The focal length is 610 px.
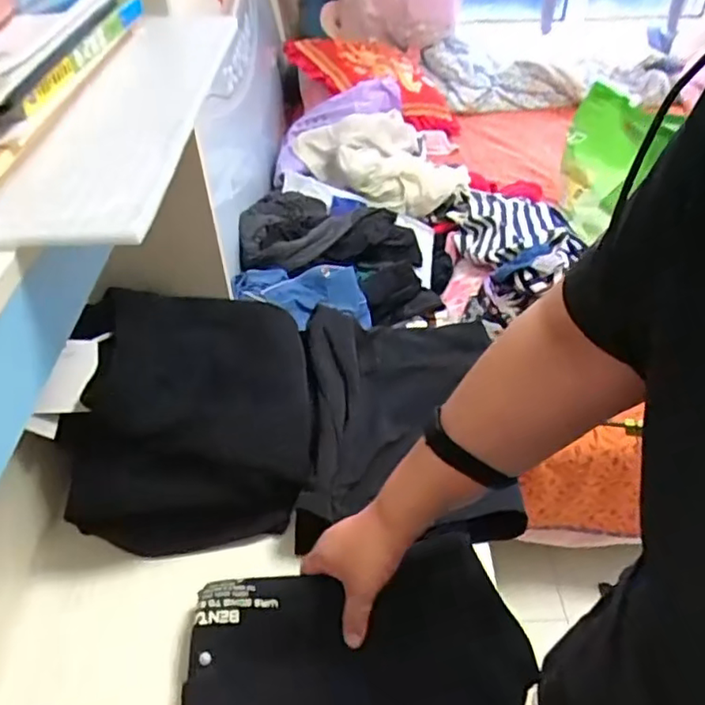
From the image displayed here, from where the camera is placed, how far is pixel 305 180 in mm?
1541

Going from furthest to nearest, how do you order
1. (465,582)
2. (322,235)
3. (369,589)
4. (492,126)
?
(492,126) > (322,235) > (465,582) > (369,589)

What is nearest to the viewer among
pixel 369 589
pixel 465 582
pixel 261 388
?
pixel 369 589

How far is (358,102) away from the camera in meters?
1.805

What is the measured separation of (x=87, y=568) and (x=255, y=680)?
0.888 ft

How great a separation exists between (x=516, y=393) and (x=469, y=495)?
4.36 inches

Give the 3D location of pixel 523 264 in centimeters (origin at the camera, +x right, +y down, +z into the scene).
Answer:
(34.3, -17.7, 121.3)

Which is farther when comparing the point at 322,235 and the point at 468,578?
the point at 322,235

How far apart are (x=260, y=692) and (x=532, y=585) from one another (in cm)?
105.1

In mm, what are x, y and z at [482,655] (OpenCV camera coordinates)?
(135, 314, 633)

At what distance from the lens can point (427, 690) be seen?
2.021 ft

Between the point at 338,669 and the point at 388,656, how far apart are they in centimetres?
5.3

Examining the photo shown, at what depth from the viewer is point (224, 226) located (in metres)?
1.519

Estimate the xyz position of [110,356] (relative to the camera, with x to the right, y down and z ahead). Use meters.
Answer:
(-0.295, 0.005, 0.744)

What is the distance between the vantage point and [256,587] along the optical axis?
2.073 feet

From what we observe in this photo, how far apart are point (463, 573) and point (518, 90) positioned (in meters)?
2.473

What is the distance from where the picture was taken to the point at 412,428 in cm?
88.2

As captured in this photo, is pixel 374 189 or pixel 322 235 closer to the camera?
pixel 322 235

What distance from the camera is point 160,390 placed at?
76.3 cm

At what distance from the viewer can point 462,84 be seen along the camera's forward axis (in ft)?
8.725

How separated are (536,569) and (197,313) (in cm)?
111.1

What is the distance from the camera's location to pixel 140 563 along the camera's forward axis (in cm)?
72.4
